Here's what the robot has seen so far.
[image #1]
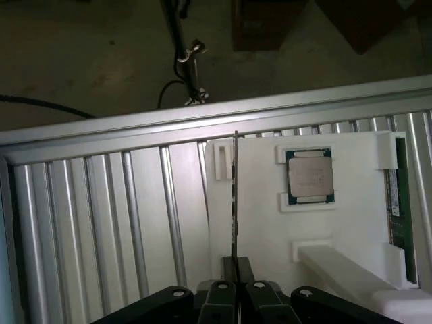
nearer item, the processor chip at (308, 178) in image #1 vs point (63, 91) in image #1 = processor chip at (308, 178) in image #1
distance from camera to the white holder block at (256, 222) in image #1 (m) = 0.263
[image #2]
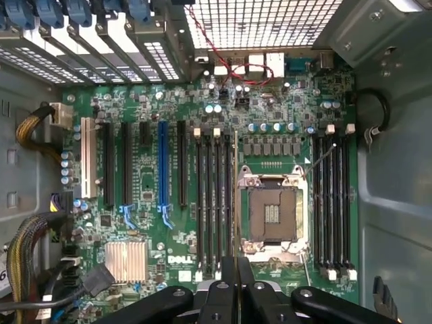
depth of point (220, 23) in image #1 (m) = 1.177
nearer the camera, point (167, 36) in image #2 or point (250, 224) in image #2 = point (167, 36) in image #2
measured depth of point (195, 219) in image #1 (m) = 0.270
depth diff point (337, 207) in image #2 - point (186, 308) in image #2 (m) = 0.185
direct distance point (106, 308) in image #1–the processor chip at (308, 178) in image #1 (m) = 0.239
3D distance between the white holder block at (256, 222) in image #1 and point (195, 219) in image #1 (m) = 0.061
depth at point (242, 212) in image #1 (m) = 0.264
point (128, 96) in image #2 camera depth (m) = 0.297
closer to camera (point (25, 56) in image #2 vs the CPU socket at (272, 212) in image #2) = point (25, 56) in image #2
